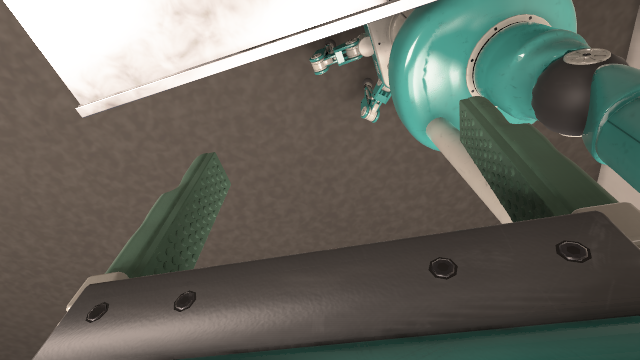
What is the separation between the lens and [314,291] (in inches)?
2.37

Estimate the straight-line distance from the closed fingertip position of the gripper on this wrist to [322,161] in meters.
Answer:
1.535

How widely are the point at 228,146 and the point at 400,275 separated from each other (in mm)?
1608

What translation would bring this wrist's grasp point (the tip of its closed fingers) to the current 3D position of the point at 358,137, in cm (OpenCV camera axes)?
(18.5, -19.6, 147.7)

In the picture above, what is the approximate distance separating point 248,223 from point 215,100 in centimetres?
72.7

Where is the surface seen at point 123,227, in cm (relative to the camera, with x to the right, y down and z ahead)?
(-107.8, 26.1, 179.5)

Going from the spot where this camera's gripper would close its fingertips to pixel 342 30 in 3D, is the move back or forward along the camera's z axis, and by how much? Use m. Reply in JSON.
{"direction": "forward", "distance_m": 0.383}

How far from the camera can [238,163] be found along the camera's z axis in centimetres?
164.5

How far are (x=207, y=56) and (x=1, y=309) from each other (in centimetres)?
256.0

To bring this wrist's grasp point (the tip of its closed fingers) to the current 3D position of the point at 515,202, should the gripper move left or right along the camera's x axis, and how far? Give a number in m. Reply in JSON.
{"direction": "right", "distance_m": 0.052}

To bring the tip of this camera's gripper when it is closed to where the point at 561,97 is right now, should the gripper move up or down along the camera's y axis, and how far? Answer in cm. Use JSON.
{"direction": "up", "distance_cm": 9.9}

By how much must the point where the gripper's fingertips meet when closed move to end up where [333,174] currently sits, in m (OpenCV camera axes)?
(0.065, -0.013, 1.583)

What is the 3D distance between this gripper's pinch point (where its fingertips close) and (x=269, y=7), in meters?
0.462

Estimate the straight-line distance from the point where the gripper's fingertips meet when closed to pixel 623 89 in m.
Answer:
0.420

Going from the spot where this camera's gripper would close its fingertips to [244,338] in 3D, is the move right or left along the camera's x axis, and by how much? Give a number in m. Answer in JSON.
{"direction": "left", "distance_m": 0.019}

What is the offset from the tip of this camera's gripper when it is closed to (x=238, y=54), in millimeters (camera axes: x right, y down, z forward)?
(-141, -191, 389)

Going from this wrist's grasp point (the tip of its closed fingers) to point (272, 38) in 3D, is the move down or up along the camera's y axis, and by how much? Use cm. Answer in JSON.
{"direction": "up", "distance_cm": 22.1}

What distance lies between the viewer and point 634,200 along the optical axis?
172.0cm

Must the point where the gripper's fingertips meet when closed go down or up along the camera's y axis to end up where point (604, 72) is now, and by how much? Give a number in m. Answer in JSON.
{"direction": "up", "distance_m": 0.120}

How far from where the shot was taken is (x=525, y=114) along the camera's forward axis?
0.567m
